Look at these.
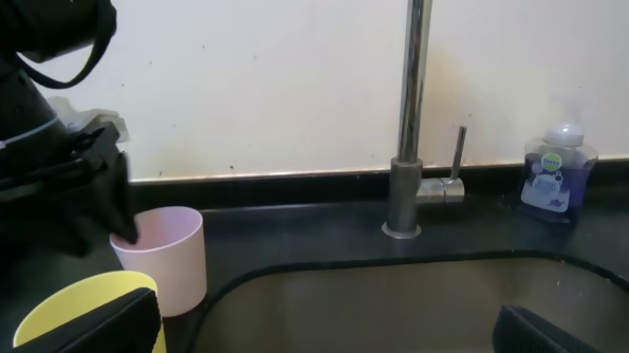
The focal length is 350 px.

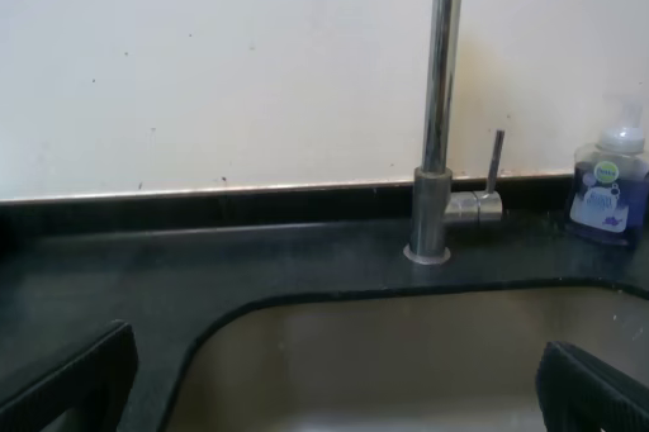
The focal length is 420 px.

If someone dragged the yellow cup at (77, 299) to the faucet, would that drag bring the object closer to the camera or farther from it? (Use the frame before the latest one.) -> Farther
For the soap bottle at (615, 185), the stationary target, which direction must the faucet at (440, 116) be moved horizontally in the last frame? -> Right
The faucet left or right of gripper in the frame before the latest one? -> Right
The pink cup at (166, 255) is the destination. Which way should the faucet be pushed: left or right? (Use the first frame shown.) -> Left
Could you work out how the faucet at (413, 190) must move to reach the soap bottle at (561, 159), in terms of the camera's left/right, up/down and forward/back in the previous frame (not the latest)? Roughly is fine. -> Right 7 inches, up 2 inches, forward 1 inch
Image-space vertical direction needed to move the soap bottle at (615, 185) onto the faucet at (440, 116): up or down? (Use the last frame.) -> Up
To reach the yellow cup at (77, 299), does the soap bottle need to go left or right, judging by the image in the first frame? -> Left
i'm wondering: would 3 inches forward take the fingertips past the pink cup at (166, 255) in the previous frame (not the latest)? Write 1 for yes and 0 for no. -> 0
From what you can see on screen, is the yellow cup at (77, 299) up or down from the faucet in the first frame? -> Down
